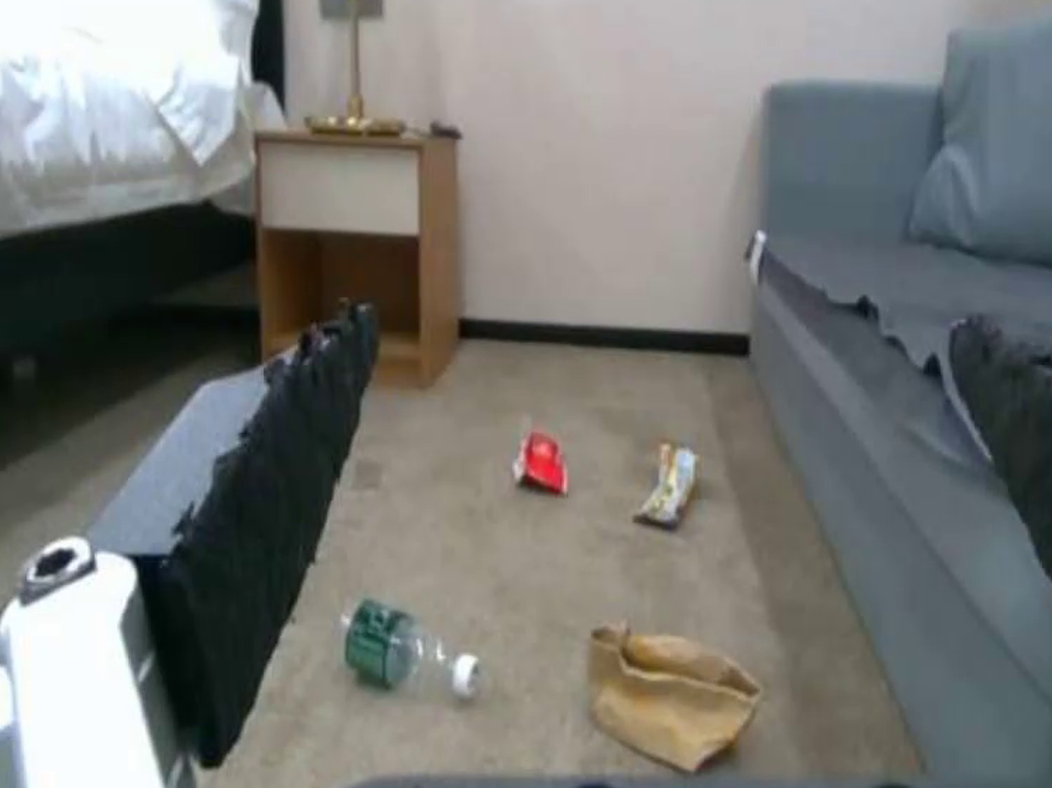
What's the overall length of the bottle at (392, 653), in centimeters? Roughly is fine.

It comes to about 17 centimeters.

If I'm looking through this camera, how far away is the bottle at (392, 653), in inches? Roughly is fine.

31 inches.

